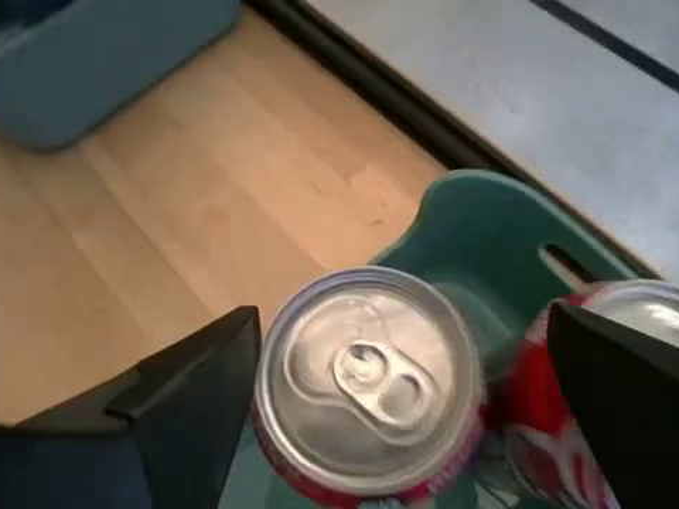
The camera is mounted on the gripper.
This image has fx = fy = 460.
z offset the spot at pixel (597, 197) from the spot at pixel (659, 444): 1.066 m.
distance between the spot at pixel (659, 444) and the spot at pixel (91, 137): 0.336 m.
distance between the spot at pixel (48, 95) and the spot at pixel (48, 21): 0.043 m.
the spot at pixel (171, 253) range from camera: 0.269 m.
